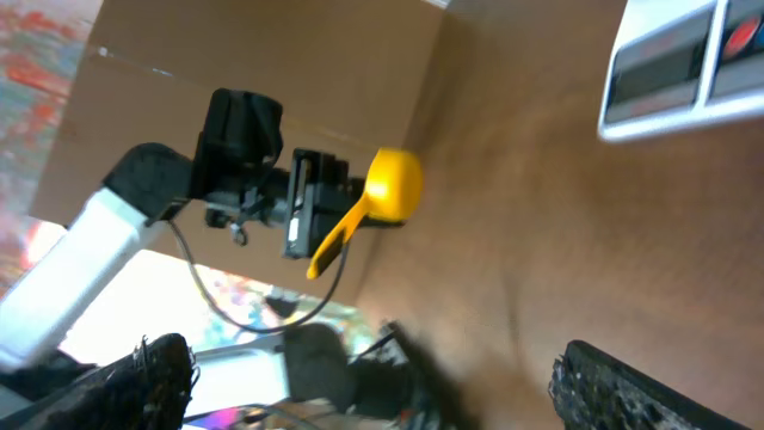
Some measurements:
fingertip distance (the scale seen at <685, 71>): 247 millimeters
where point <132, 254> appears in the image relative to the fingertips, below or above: above
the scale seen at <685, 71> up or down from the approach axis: up
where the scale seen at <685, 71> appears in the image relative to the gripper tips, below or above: above
